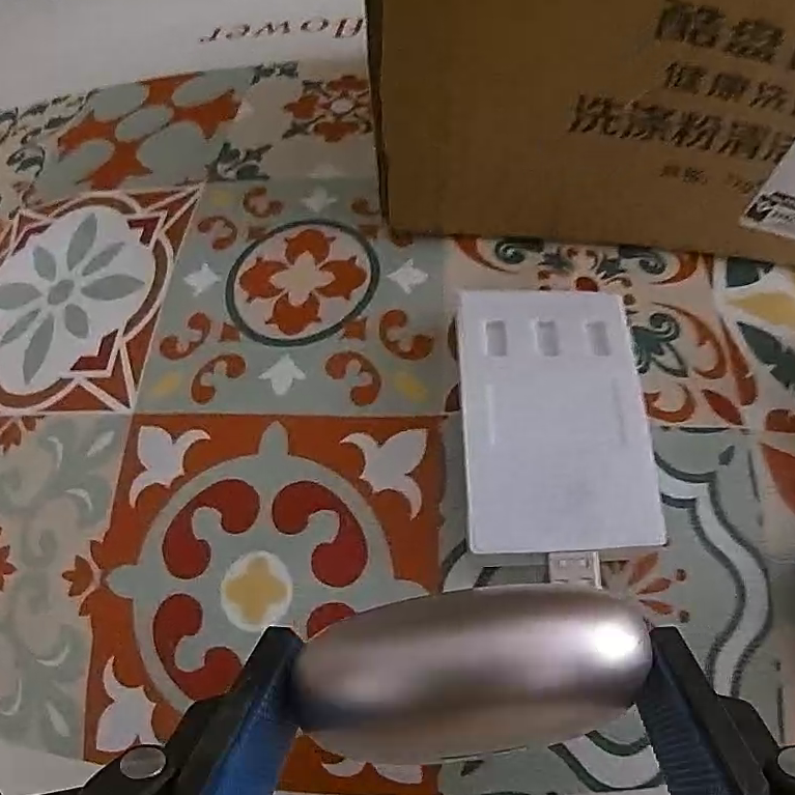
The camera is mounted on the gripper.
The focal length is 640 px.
Q1. Is the cardboard box nearer the camera than the smooth silver oval metal case, or is it the reverse?
A1. the smooth silver oval metal case

Q2. Measure the width of the smooth silver oval metal case from the image. Give it in mm. Roughly is fine.
A2. 26 millimetres

